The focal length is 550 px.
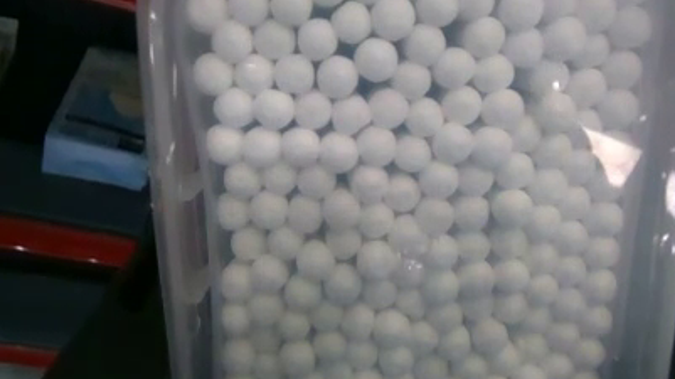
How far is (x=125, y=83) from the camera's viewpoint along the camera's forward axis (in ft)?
2.282

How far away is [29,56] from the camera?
705mm

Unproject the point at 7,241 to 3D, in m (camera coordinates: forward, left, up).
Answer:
(0.631, 0.375, -0.059)

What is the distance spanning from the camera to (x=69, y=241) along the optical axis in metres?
0.643

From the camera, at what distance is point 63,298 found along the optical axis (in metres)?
0.947

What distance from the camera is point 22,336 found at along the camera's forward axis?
0.905 m

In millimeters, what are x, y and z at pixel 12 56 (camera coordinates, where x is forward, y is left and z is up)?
(697, 415, 170)

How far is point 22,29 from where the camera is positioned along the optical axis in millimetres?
715

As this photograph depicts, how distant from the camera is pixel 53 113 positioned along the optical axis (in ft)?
2.241

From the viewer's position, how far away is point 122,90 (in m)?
0.690

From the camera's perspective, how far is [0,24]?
0.701 metres
